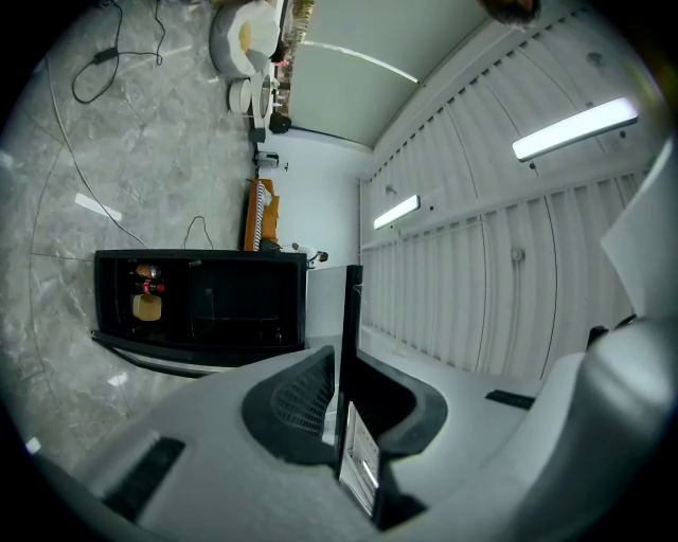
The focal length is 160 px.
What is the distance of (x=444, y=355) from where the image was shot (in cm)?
167.8

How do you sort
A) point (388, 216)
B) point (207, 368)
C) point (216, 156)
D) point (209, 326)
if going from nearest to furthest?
1. point (207, 368)
2. point (209, 326)
3. point (216, 156)
4. point (388, 216)

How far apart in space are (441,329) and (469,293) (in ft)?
2.030

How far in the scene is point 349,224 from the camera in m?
3.774

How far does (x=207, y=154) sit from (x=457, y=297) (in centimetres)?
318.3

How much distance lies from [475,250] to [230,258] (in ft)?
6.857

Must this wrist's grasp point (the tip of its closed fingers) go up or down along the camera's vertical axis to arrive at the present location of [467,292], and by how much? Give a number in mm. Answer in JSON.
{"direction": "down", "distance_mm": 192}

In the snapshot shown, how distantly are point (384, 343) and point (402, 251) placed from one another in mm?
1712

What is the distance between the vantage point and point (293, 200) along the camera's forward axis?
336.2 centimetres

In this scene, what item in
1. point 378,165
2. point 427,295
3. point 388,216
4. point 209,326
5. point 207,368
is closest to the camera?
point 207,368

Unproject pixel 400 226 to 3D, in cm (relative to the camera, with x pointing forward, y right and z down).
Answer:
(266.1, 112.2, -80.0)

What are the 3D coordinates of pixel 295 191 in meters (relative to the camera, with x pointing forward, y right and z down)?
(3.368, -0.979, -1.839)

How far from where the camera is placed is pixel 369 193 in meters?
3.825

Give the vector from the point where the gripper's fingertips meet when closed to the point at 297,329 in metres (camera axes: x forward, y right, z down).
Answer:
(0.427, -0.152, 0.156)

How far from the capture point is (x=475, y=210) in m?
1.276

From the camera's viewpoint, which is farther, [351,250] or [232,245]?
[351,250]

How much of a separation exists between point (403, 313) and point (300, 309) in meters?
2.422

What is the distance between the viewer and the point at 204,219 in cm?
136.8

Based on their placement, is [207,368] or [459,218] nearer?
[207,368]

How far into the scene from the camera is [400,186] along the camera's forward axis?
263.4 cm

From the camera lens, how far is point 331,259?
3605 millimetres

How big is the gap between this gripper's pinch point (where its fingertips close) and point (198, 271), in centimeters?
80.8

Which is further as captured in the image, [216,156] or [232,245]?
[232,245]

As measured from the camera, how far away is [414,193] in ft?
7.570

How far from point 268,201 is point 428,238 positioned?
2971mm

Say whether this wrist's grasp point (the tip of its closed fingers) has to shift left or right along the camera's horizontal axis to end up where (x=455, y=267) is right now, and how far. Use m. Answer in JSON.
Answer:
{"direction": "right", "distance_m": 1.408}

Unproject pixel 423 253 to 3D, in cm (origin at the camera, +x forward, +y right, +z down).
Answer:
(218.3, 126.3, -25.8)
